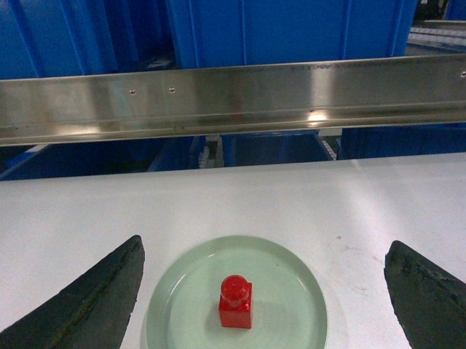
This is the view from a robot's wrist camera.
> From the fingertips, how would one move along the gripper's axes to arrive at the green plate? A rough figure will do.
Move the gripper 50mm to the right, 199mm down and 143mm forward.
> From the fingertips, how would one move along the gripper's axes to arrive at the red block? A rough figure will do.
Move the gripper 13mm to the left, 163mm down and 102mm forward.
